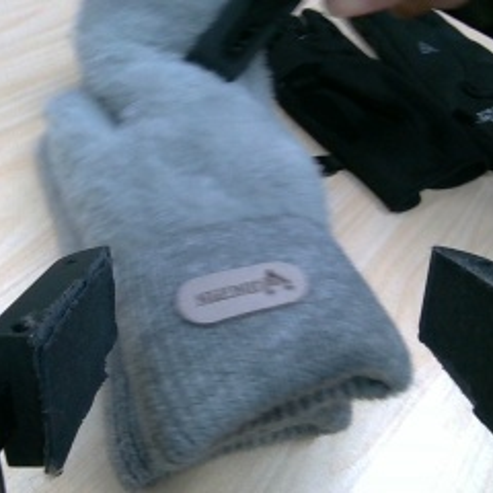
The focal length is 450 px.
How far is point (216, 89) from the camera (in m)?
0.20
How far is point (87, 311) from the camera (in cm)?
8.3
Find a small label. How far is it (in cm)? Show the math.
Position in the image: (224, 294)
Endpoints: (177, 307), (302, 275)
Apparent size = √((302 - 177)² + (307 - 275)²) = 129 px
Actual size ≈ 4.0 cm
Depth = focal length × actual size / apparent size = 450 × 4.0 / 129 = 14.0 cm
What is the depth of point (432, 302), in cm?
9.8
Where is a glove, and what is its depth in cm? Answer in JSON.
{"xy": [257, 337], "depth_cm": 13.0}
